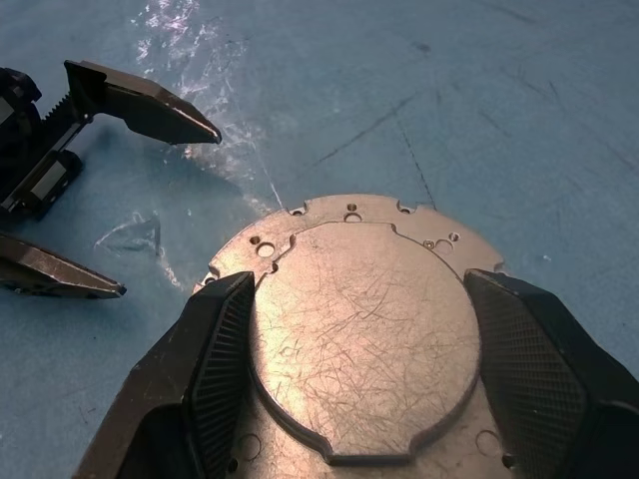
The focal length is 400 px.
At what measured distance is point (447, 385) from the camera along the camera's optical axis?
0.278 feet

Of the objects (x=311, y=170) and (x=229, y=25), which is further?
(x=229, y=25)

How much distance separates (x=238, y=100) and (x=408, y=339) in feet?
0.538

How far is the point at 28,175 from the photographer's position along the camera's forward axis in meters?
0.162

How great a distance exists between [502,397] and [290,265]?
5.8 centimetres

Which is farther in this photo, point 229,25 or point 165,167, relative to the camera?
point 229,25

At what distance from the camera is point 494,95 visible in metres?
0.198

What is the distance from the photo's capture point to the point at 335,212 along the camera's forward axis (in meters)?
0.122

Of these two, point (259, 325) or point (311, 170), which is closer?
point (259, 325)

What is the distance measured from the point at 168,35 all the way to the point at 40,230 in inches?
5.82

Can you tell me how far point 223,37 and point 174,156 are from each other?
102 mm

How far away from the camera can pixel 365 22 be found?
0.245 metres

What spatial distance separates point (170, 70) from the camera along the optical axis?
225 millimetres

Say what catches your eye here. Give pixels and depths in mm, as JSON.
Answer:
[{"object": "lid", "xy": [364, 340], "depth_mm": 91}]

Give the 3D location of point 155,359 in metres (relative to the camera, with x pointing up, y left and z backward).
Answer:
(-0.020, 0.027, -0.067)

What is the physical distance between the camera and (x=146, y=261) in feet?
0.513

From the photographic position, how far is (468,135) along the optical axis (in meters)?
0.186

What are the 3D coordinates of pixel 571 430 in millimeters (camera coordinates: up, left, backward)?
(-30, -41, -62)
